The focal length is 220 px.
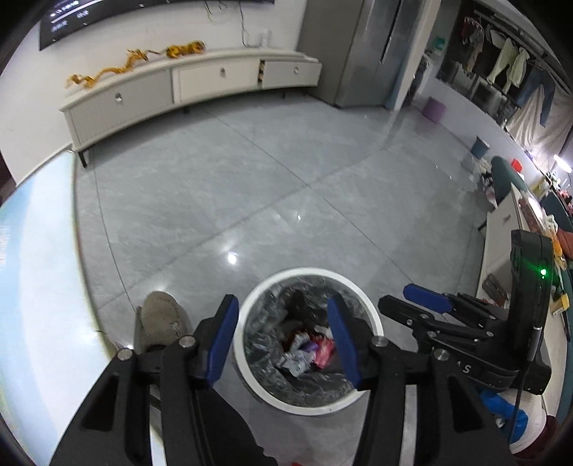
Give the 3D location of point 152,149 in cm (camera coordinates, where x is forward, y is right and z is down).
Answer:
(92.3, -68.4, -47.9)

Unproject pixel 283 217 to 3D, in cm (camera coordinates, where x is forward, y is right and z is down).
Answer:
(78.5, -0.1, -8.5)

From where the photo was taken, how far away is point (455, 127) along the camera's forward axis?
7.845 feet

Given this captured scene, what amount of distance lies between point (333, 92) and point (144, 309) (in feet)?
6.212

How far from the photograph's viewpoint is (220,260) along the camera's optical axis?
2.134 ft

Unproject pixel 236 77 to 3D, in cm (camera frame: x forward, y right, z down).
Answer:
(110.0, -30.0, -104.6)

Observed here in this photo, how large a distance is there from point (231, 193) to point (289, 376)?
66.8 cm

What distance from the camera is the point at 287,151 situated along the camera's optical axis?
103.9cm

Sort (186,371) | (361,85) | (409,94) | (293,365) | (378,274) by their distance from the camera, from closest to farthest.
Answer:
(186,371) → (293,365) → (378,274) → (361,85) → (409,94)

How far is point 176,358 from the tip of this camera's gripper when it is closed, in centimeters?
7.7

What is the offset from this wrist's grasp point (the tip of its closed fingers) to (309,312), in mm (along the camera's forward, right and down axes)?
(262, 48, 98)

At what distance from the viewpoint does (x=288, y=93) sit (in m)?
1.610

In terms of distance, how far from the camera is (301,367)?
1.192ft

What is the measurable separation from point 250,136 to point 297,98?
0.844 meters

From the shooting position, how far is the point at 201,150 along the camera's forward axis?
951 millimetres

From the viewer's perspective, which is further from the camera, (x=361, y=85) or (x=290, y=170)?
(x=361, y=85)

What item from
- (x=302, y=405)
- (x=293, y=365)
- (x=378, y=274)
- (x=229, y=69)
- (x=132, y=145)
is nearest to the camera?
(x=302, y=405)

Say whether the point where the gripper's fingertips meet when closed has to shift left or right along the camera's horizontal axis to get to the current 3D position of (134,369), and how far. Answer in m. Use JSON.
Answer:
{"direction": "left", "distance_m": 0.056}

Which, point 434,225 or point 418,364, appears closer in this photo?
point 418,364

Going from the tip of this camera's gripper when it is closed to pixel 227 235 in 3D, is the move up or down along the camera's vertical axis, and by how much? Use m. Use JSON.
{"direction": "up", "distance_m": 0.054}

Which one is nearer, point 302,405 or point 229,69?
point 302,405

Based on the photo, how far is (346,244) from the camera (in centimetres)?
76.3

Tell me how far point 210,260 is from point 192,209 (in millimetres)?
224

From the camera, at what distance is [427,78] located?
216.0cm

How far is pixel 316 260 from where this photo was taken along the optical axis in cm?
70.5

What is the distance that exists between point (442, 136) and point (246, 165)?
272.8 cm

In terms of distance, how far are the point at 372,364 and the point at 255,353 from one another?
0.252 meters
